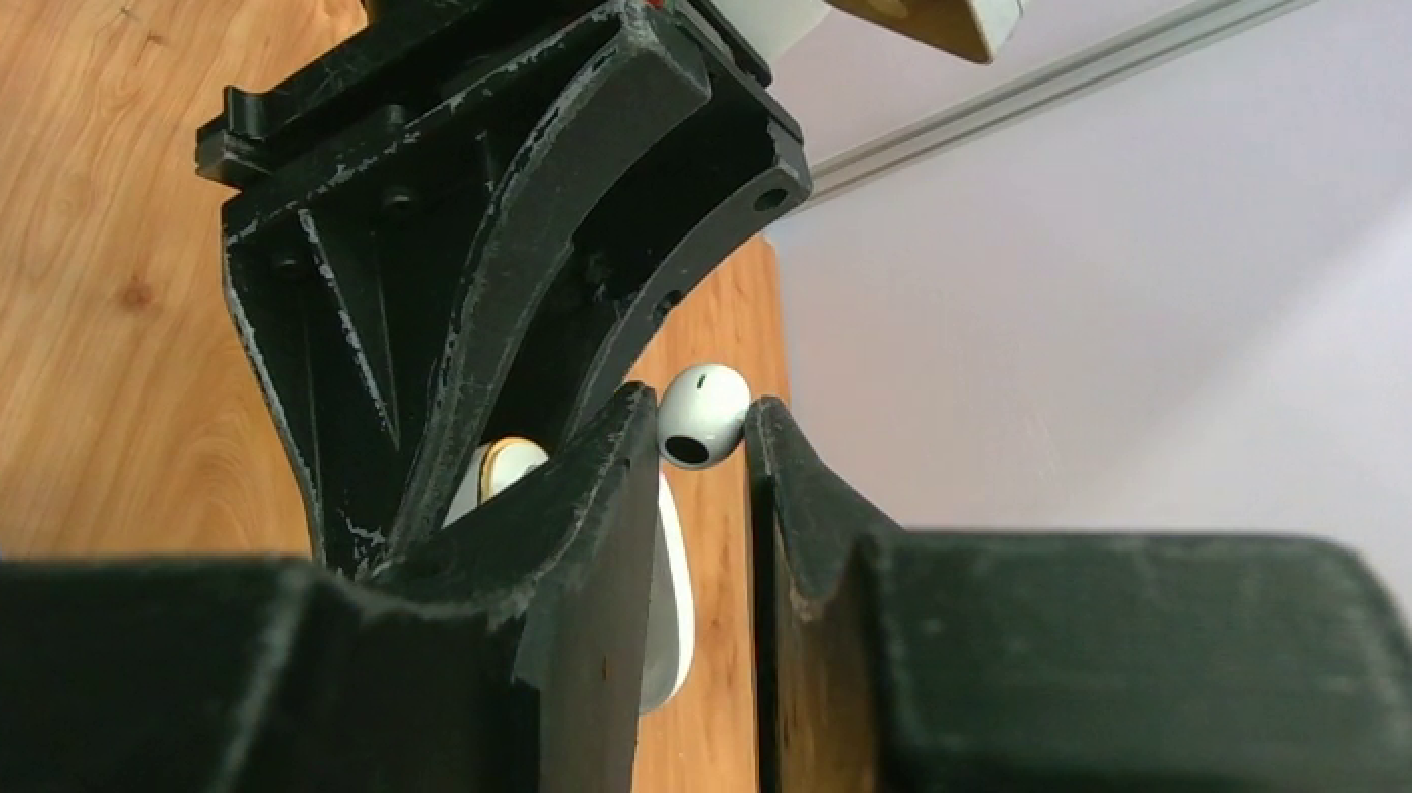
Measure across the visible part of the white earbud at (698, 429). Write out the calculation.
Physical size ≈ 1.7 cm
Endpoints: (689, 467), (714, 365)
Size in the image = sqrt((714 - 689)^2 + (467 - 365)^2) = 105 px
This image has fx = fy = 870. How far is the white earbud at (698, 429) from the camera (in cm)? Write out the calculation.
Distance from the camera = focal length * physical size / size in the image = 870 * 1.7 / 105 = 14.1 cm
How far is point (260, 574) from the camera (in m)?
0.034
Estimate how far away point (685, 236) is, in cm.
17.6
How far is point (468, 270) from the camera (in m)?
0.144
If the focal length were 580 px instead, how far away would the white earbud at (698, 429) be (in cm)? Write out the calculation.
Distance from the camera = focal length * physical size / size in the image = 580 * 1.7 / 105 = 9.4 cm
